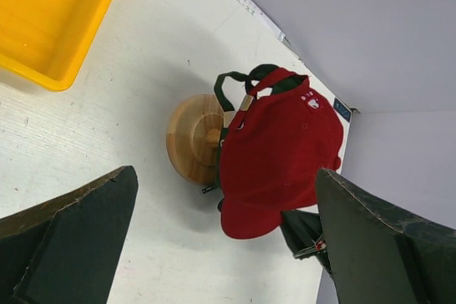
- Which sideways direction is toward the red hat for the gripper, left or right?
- right
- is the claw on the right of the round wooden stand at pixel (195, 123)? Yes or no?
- yes
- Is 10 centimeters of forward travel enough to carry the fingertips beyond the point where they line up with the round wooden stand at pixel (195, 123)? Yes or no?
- no
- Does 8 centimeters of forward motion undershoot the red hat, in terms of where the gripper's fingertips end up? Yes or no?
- yes
